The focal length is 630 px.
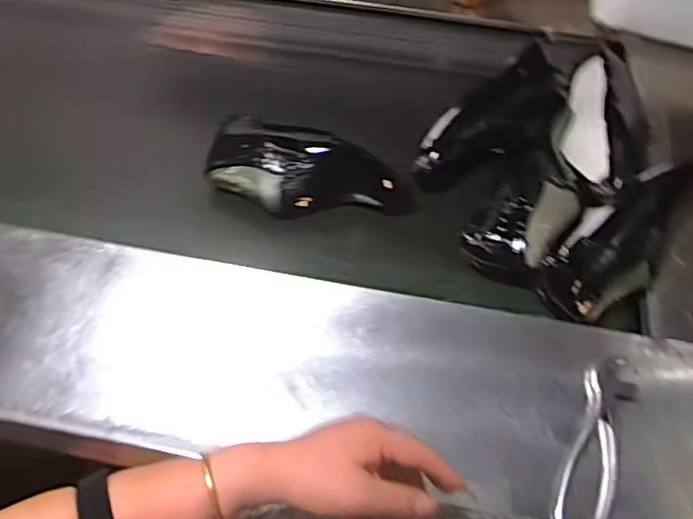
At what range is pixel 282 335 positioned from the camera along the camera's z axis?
2.410ft

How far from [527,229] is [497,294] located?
0.084 metres

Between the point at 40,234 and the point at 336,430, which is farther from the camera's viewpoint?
the point at 40,234

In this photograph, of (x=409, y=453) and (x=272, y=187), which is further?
(x=272, y=187)

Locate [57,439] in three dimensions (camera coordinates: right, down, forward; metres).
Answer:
(-0.318, 0.199, 0.674)

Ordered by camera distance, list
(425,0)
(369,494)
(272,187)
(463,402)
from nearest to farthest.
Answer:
(369,494) → (463,402) → (272,187) → (425,0)

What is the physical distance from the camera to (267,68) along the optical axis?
2.648 feet

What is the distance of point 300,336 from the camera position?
732 mm

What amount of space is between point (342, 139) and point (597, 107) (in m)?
0.321

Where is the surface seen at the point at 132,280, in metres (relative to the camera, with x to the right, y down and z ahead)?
(-0.258, 0.025, 0.743)

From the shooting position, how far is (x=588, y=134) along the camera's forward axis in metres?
0.803

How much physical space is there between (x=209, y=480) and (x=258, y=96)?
0.541 meters

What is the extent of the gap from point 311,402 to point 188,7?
677 mm

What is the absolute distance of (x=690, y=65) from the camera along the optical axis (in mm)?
977

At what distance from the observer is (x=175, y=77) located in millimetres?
814

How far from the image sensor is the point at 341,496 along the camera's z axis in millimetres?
426

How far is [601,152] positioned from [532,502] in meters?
0.413

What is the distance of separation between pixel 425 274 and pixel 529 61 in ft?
1.087

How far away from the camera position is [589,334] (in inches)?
28.98

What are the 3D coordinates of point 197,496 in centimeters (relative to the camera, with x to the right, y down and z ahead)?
(-9.9, 15.8, 41.2)

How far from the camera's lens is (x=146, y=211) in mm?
846

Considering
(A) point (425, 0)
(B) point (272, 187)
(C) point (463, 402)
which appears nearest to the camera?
(C) point (463, 402)
